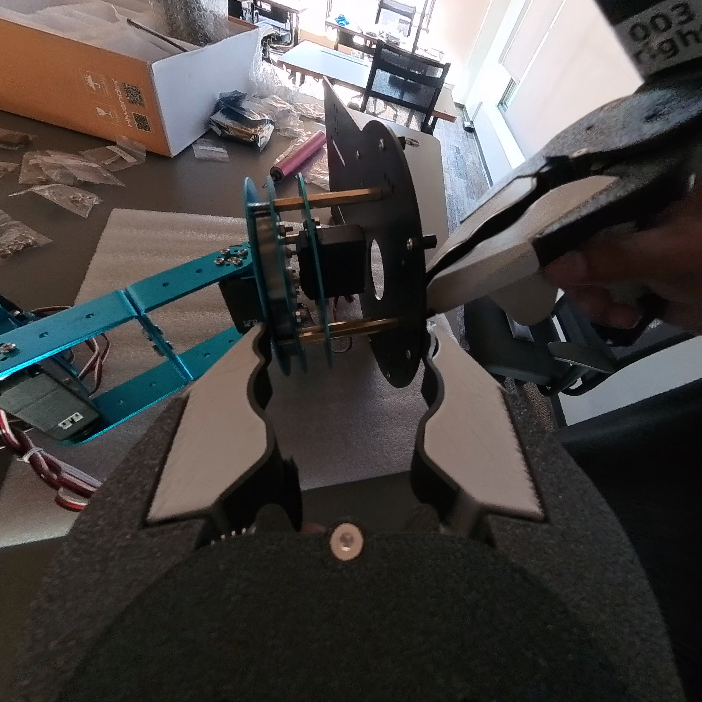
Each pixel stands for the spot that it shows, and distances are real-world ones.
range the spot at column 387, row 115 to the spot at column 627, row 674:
348.1cm
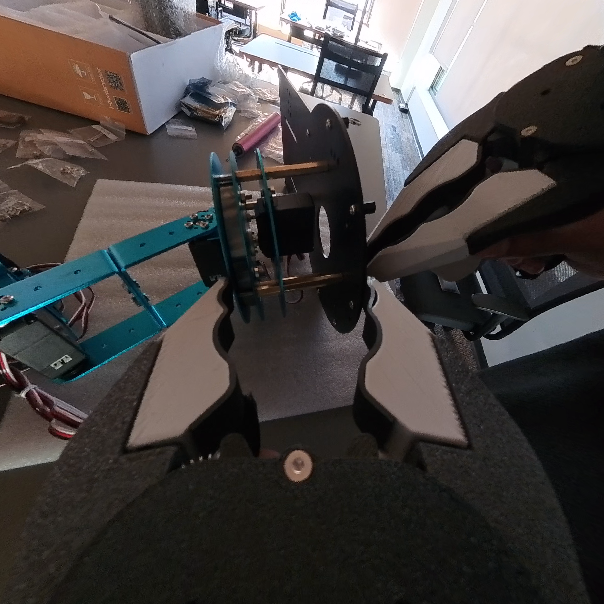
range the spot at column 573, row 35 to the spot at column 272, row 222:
294.2cm
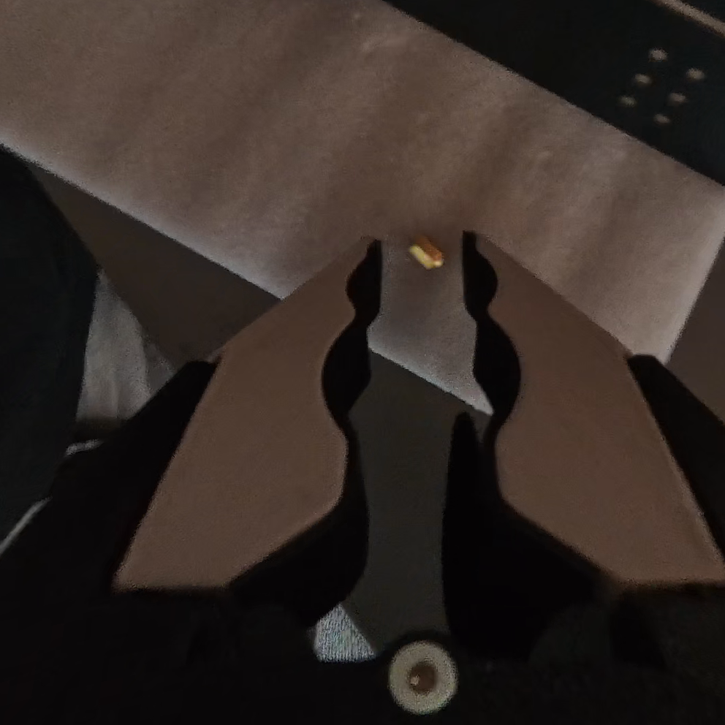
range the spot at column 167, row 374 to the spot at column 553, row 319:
29.5cm
